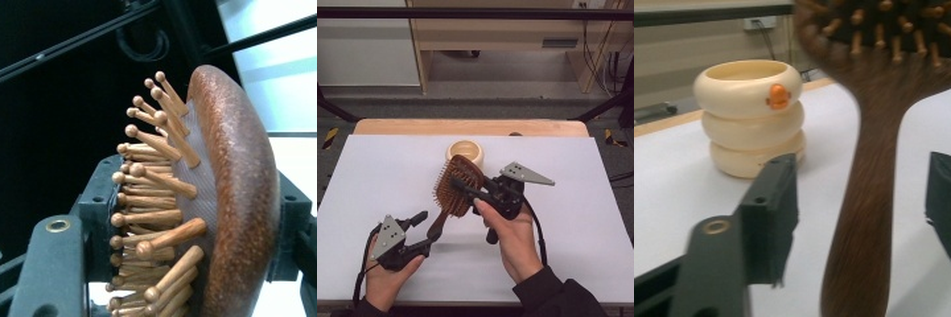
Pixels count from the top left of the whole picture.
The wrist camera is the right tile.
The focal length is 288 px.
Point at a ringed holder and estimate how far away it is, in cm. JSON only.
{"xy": [749, 119], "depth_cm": 26.0}
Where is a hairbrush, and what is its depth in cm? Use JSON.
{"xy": [870, 184], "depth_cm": 12.1}
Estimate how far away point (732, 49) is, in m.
1.418
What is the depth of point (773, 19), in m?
1.462
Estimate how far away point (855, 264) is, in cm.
12.2
